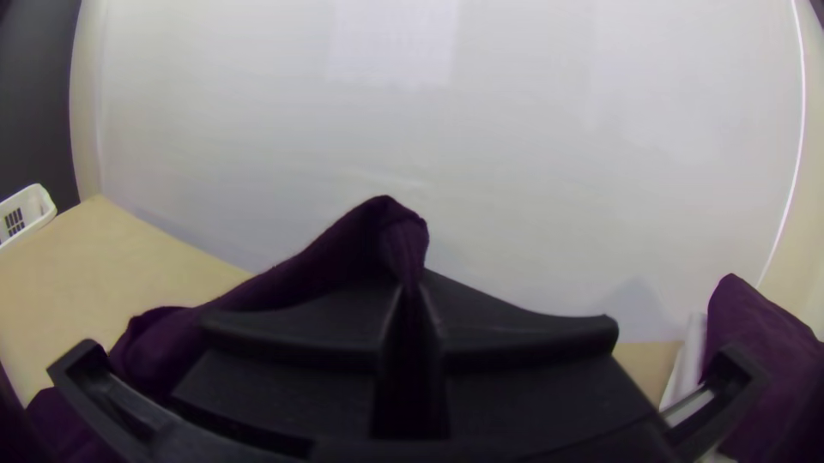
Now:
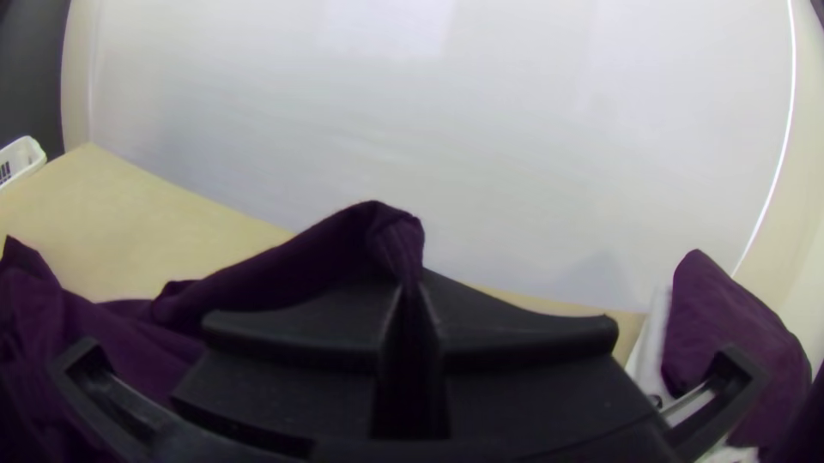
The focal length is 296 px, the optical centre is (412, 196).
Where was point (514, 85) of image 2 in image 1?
[531, 116]
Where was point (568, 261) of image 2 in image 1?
[599, 292]
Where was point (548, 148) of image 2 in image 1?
[571, 180]
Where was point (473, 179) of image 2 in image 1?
[495, 221]
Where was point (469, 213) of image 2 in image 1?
[493, 255]
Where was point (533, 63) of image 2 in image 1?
[548, 90]
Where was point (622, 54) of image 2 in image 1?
[639, 67]
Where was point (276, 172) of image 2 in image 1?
[289, 225]
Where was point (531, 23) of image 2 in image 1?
[542, 46]
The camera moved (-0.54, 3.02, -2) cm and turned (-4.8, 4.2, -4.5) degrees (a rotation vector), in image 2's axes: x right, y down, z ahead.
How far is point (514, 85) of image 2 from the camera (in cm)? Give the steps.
Same point in image 1: (531, 116)
Lens distortion: too large to triangulate
Depth by eye: about 33.6 cm
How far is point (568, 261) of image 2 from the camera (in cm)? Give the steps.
Same point in image 1: (599, 292)
Lens distortion: too large to triangulate
Depth by eye: about 41.5 cm
